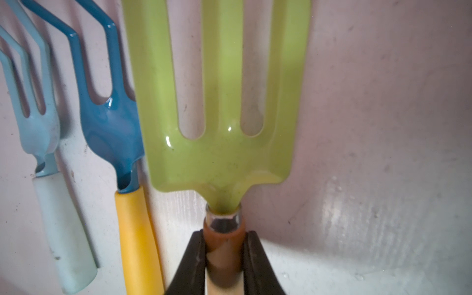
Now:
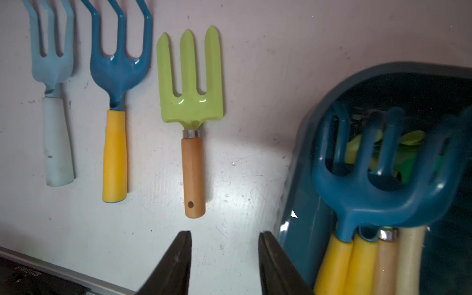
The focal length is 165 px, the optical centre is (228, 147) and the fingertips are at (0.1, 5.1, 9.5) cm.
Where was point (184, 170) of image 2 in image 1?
out of view
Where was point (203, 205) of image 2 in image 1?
out of view
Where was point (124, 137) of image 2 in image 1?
[148, 227]
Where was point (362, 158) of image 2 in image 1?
out of view
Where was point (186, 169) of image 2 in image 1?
out of view
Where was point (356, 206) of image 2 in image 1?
out of view
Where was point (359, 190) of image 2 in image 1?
out of view
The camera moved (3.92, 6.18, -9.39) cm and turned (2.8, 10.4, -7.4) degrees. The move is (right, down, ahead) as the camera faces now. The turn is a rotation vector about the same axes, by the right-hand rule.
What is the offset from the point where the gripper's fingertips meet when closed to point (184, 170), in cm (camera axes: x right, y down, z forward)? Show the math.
Match in image 1: out of view, so can't triangulate
Depth ≈ 17.9 cm
Right of the camera = (x - centre x) · depth / focal length = (184 - 228) · 17.9 / 165 = -4.8 cm
Down from the camera = (y - centre y) · depth / focal length = (170 - 147) · 17.9 / 165 = 2.5 cm
Offset = (right, down, depth) - fingertips = (-4.8, 2.5, 17.9) - (0.1, 5.1, 9.5) = (-4.9, -2.6, 8.4) cm
Between the fingers? no
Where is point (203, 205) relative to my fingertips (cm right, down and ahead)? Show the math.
Match in image 1: out of view, so can't triangulate
Depth ≈ 18.5 cm
Right of the camera ≈ -2.8 cm
Down from the camera ≈ 6.1 cm
Offset = (right, down, depth) - fingertips = (-2.8, 6.1, 18.5) - (0.1, 5.1, 9.5) = (-2.9, 1.0, 9.0) cm
Between the fingers? no
